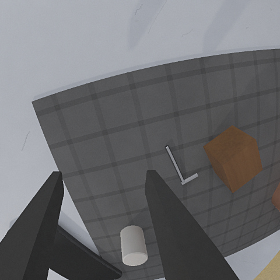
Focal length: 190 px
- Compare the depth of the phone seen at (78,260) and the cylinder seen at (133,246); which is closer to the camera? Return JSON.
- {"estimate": "cylinder"}
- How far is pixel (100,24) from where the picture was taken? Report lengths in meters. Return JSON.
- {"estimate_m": 0.120}
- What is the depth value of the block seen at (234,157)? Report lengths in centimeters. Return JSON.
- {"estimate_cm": 13.7}
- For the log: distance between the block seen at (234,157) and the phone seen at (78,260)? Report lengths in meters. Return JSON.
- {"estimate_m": 0.201}
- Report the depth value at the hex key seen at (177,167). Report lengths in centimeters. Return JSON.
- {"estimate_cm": 16.8}
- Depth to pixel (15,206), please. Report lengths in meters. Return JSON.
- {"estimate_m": 0.165}
